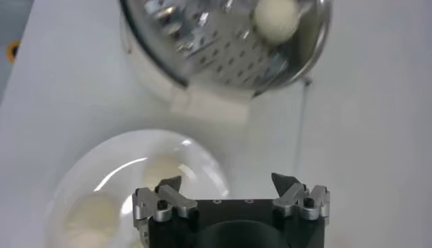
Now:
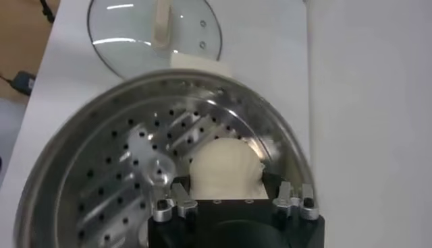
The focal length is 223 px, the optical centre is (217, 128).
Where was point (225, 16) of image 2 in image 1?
out of view
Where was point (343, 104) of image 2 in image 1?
out of view
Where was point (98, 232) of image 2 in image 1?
out of view
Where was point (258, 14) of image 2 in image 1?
out of view
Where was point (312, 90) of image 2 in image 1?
out of view
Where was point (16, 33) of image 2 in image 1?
out of view
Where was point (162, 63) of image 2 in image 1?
out of view
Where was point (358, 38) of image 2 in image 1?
out of view
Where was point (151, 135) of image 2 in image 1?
out of view
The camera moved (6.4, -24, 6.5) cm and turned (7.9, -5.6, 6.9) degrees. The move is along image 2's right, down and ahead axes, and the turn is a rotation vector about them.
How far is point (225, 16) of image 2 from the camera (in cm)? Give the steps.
In image 1: out of view, so can't triangulate
Estimated depth ≈ 55.2 cm
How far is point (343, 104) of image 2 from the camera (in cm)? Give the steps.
In image 1: out of view, so can't triangulate
Estimated depth ≈ 50.2 cm
